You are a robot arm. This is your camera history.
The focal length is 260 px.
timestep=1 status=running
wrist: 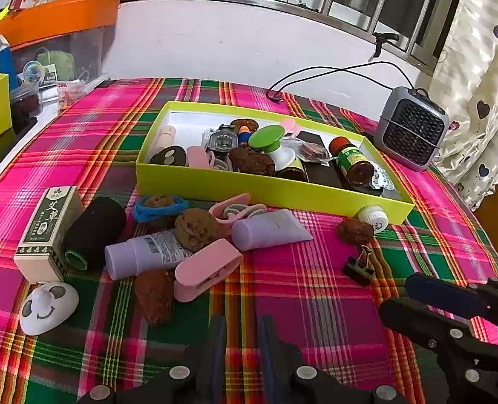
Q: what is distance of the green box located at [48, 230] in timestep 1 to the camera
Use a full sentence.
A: The camera is separated from the green box located at [48, 230] in timestep 1 by 13.4 cm.
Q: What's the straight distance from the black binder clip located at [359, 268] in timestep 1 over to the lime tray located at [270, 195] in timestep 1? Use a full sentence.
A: Measured point to point, the black binder clip located at [359, 268] in timestep 1 and the lime tray located at [270, 195] in timestep 1 are 9.7 cm apart.
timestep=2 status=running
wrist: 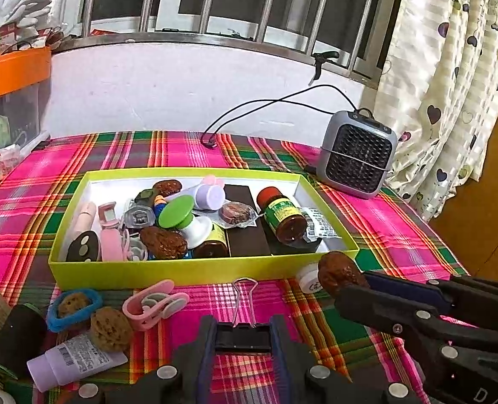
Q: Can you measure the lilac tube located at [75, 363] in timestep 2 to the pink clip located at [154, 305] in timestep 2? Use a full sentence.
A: The segment joining the lilac tube located at [75, 363] in timestep 2 and the pink clip located at [154, 305] in timestep 2 has a length of 7.1 cm.
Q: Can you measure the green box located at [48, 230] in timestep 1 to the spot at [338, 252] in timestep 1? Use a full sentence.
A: The green box located at [48, 230] in timestep 1 and the spot at [338, 252] in timestep 1 sit about 22.6 cm from each other.
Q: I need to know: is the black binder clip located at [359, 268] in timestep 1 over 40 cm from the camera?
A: Nope
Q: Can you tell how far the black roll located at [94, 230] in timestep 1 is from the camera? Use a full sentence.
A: The z-distance from the camera to the black roll located at [94, 230] in timestep 1 is 14.6 cm.
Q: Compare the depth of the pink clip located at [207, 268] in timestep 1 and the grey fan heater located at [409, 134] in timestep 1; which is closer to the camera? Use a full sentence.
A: Of the pink clip located at [207, 268] in timestep 1 and the grey fan heater located at [409, 134] in timestep 1, nearest the camera position is the pink clip.
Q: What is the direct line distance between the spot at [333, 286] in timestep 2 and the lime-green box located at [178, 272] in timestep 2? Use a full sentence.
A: distance from the spot at [333, 286] in timestep 2 to the lime-green box located at [178, 272] in timestep 2 is roughly 11.8 cm
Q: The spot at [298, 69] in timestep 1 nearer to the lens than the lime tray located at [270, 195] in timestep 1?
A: Nope
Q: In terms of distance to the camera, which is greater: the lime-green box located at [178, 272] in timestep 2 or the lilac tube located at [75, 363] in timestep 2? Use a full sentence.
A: When the lime-green box located at [178, 272] in timestep 2 and the lilac tube located at [75, 363] in timestep 2 are compared by camera distance, the farther is the lime-green box.
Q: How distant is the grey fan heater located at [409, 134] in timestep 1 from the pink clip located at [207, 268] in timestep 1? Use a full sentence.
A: The 3D distance between the pink clip located at [207, 268] in timestep 1 and the grey fan heater located at [409, 134] in timestep 1 comes to 41.4 cm.
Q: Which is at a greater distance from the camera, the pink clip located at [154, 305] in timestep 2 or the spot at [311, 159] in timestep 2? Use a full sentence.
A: Comparing the spot at [311, 159] in timestep 2 and the pink clip located at [154, 305] in timestep 2, the more distant object is the spot at [311, 159] in timestep 2.
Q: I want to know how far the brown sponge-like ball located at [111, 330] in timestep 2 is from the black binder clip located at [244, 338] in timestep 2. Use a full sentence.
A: The Euclidean distance from the brown sponge-like ball located at [111, 330] in timestep 2 to the black binder clip located at [244, 338] in timestep 2 measures 8.9 cm.
